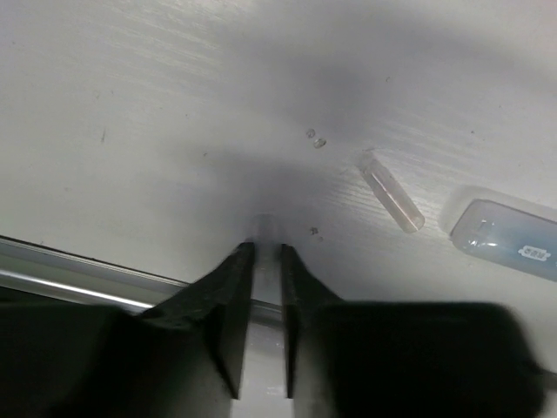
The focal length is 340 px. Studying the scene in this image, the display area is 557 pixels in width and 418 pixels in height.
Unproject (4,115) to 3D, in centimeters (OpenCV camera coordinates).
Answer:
(-9.8, -3.5, 12.1)

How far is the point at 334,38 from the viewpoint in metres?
0.110

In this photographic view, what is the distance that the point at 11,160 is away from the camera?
12.9 centimetres

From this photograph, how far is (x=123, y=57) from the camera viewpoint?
0.112 metres

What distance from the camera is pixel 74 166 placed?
5.14 inches

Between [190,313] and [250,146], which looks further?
[250,146]

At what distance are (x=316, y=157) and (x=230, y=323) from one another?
0.071m

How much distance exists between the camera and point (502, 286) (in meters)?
0.162

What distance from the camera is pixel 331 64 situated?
0.113 m

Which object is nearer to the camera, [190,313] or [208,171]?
[190,313]

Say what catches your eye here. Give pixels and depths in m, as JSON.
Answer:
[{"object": "metal rail", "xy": [79, 271], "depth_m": 0.155}]

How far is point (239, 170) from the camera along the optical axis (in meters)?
0.132

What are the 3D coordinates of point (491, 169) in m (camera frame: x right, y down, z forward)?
(0.083, -0.017, 0.132)

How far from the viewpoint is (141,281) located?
0.159m

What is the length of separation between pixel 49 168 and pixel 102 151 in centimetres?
2.4

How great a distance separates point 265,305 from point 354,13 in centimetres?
12.7

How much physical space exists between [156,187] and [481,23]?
0.127 metres

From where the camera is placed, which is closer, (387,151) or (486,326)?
(486,326)
